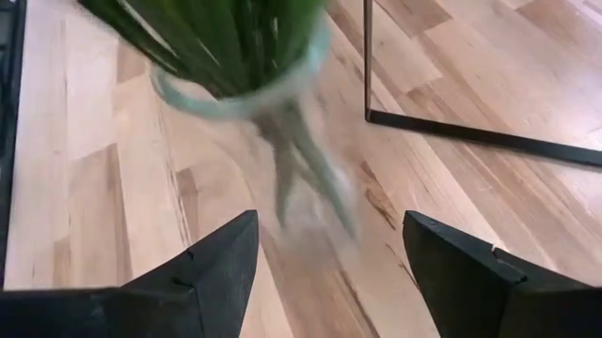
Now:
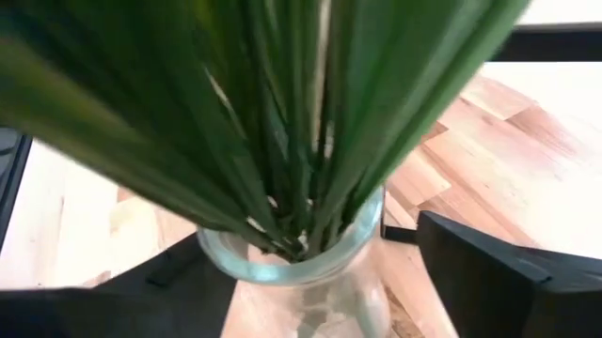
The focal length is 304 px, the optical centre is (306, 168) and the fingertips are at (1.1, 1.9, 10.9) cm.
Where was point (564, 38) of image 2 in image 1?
out of view
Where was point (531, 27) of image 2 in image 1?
out of view
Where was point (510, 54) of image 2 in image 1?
out of view
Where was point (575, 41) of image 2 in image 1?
out of view
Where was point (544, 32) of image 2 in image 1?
out of view
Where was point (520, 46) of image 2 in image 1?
out of view
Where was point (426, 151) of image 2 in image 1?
[425, 41]
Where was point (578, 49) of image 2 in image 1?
out of view
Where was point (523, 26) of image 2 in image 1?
out of view
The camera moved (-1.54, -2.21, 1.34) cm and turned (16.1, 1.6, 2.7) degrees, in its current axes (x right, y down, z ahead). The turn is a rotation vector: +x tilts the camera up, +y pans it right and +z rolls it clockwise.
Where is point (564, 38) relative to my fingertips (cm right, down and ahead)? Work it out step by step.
Same point in image 1: out of view, so can't triangulate
Depth: about 9.6 cm
Right of the camera: about 8.3 cm
Down from the camera: about -4.2 cm
Offset = (right, down, depth) - fingertips = (8.3, -4.2, 9.6) - (1.1, 1.9, 10.9) = (7.2, -6.1, -1.3) cm
If I closed now, would that point be between the fingertips? no
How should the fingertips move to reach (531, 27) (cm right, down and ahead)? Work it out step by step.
Same point in image 1: out of view, so can't triangulate
Depth: about 9.7 cm
Right of the camera: about 7.3 cm
Down from the camera: about -4.6 cm
Offset = (right, down, depth) - fingertips = (7.3, -4.6, 9.7) - (1.1, 1.9, 10.9) = (6.2, -6.5, -1.2) cm
If I closed now, would that point be between the fingertips? no
